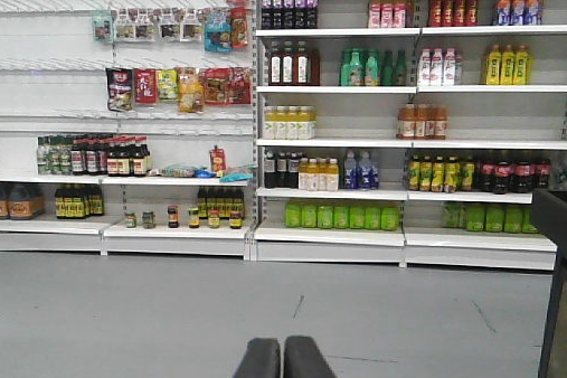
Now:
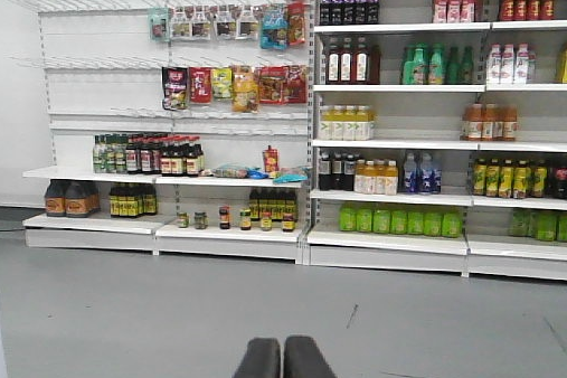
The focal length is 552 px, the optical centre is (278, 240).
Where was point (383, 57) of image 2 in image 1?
[322, 60]
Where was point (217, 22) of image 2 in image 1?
[161, 25]
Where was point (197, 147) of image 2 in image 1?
[143, 147]
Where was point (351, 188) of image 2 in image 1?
[296, 185]
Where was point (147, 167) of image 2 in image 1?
[92, 167]
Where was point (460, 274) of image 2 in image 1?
[398, 264]
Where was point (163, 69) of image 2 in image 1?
[108, 71]
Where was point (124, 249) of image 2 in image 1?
[72, 250]
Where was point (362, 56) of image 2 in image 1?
[303, 59]
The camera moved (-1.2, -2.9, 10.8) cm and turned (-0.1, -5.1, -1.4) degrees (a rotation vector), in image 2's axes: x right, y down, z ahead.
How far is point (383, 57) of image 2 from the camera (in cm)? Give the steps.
In image 1: (322, 60)
Lens distortion: small
With the camera's turn undone = (322, 60) rotated by (0.1, 5.1, 1.4) degrees = (376, 59)
Disparity in x = 376 - 383 = -7 px, too small to triangulate
Depth: about 309.3 cm
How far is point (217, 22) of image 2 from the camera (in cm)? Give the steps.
In image 1: (161, 25)
Lens distortion: small
With the camera's turn undone = (161, 25) rotated by (0.1, 5.1, 1.4) degrees = (217, 25)
Disparity in y = 25 - 22 = 3 px, too small to triangulate
Depth: about 323.9 cm
